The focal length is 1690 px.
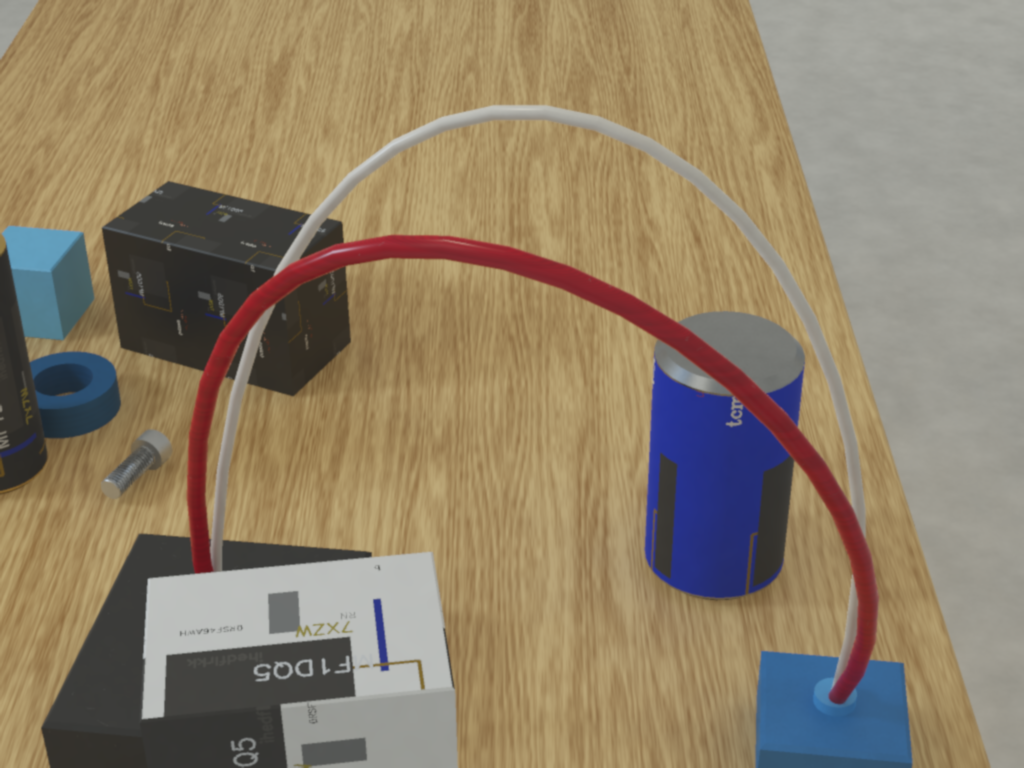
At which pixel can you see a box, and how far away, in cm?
[208,275], 90.8 cm

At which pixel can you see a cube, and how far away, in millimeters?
(49,279), 955 millimeters

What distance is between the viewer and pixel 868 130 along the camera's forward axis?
8.865 feet

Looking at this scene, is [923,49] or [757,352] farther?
[923,49]

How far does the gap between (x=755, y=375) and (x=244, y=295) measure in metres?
0.311

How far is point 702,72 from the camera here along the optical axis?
1.295m

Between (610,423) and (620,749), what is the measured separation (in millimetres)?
238

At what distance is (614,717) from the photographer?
2.368 ft

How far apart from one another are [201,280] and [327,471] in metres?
0.132

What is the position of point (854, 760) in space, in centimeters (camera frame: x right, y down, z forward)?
(13.5, 14.8, 66.3)

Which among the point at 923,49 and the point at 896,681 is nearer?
the point at 896,681

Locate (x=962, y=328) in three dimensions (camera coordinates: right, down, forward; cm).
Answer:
(58.8, -7.2, 220.0)

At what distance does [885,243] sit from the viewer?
239.1cm

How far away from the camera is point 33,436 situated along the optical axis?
0.852 metres

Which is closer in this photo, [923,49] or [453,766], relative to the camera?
[453,766]

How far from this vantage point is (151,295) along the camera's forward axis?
93.6cm

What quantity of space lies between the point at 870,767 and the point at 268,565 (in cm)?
27.1

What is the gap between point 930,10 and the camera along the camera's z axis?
3132mm

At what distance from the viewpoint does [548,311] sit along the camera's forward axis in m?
1.002
